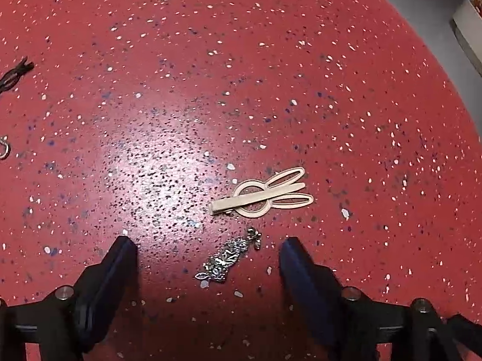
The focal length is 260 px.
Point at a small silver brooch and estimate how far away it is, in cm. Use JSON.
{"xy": [228, 258], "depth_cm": 12.2}
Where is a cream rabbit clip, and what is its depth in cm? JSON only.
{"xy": [262, 196], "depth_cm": 12.9}
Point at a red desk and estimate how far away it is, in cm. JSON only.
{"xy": [247, 59], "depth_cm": 15.9}
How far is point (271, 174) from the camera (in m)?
0.136
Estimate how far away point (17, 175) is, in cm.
12.9
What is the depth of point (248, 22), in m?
0.170
